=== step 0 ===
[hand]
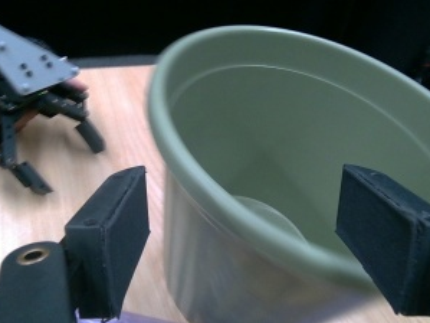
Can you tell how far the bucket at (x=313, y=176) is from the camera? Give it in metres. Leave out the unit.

0.320

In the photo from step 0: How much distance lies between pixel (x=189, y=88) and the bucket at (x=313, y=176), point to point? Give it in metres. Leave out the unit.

0.167

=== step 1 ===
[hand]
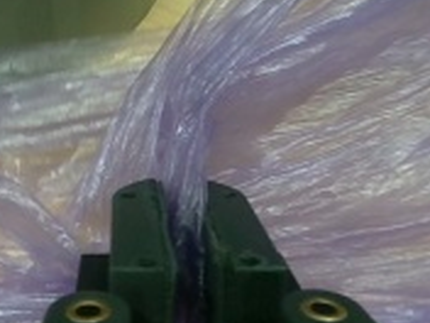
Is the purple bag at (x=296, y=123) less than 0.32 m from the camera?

yes

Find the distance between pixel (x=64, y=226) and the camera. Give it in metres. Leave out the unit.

0.113

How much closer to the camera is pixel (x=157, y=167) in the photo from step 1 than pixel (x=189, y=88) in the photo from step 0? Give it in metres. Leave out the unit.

0.102

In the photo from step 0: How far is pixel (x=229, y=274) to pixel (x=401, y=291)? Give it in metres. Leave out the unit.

0.107

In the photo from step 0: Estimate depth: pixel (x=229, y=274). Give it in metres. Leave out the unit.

0.167

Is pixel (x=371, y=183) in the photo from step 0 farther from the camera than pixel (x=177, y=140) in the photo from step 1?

no

